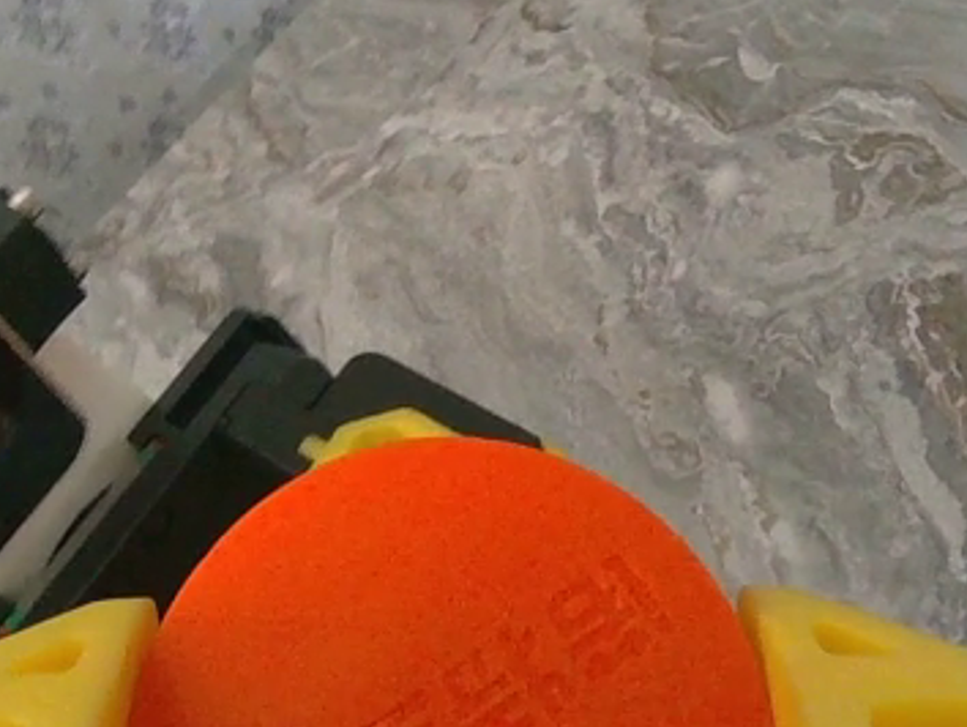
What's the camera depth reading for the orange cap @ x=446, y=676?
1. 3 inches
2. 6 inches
1. 3 inches

